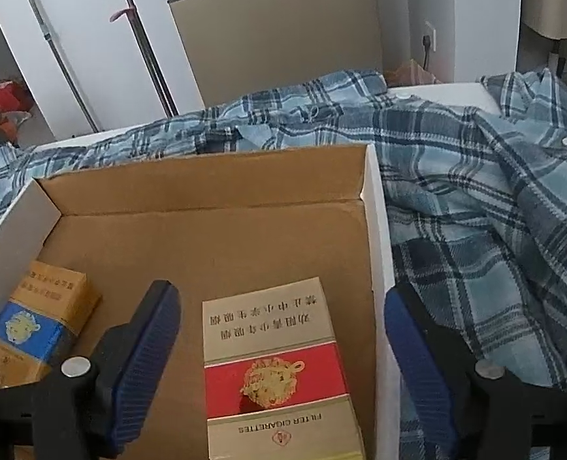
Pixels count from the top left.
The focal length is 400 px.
Q: Depth check: is the spot at (524, 189) in front of the spot at (332, 18) from the camera's point of view? True or false?
A: true
Q: How much distance lies between the spot at (319, 367) and the spot at (332, 18), point to point? [inches] Just the number.
A: 37.8
Q: Where along the depth axis is the spot at (192, 59), counting from the camera? [inches] Just the number.
A: 38.6
